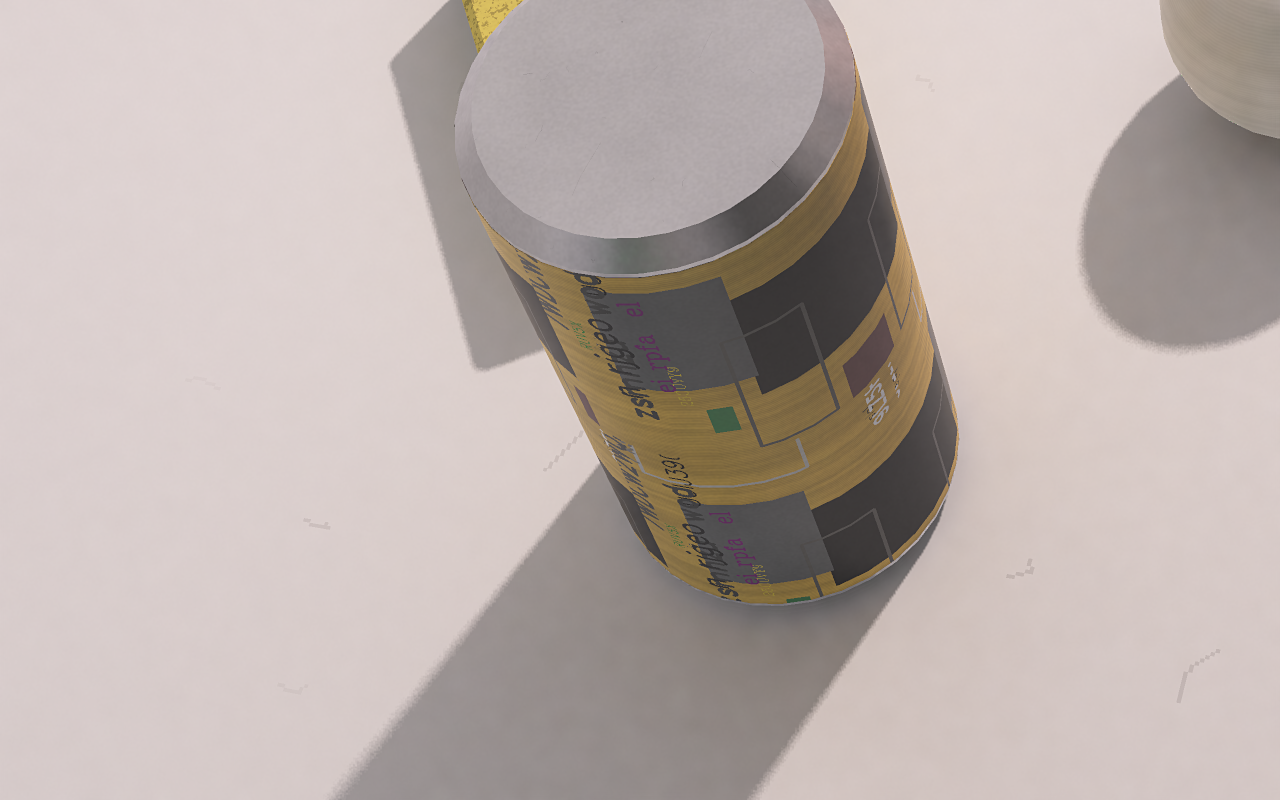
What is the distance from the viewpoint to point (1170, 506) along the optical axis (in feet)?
1.884

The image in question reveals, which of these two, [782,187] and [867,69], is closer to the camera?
[782,187]

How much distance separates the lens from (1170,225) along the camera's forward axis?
1.987ft

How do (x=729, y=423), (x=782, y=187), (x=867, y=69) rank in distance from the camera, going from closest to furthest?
1. (x=782, y=187)
2. (x=729, y=423)
3. (x=867, y=69)

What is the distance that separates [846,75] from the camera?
49.2cm

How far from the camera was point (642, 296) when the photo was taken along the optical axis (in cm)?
48.9

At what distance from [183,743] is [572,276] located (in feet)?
0.519

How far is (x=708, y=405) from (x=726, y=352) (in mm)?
16

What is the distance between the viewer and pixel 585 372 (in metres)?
0.521

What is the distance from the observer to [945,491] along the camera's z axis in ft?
1.903

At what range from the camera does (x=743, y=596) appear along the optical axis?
1.892 feet

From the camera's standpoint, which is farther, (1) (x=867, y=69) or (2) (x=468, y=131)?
(1) (x=867, y=69)

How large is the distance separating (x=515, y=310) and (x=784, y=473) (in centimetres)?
11.1

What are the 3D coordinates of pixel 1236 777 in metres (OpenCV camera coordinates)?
(0.104, 0.066, 0.544)

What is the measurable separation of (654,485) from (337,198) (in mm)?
140

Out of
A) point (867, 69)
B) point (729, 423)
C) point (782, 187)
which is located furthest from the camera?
point (867, 69)

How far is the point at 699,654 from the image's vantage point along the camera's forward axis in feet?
1.907

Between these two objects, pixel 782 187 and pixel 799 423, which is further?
pixel 799 423

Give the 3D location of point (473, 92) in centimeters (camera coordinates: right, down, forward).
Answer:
(-2.7, -5.0, 50.4)

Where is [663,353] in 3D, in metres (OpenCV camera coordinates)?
(0.004, -0.008, 0.503)

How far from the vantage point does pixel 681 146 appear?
0.489 metres

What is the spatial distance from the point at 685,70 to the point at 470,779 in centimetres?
15.3

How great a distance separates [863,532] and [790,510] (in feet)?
0.068
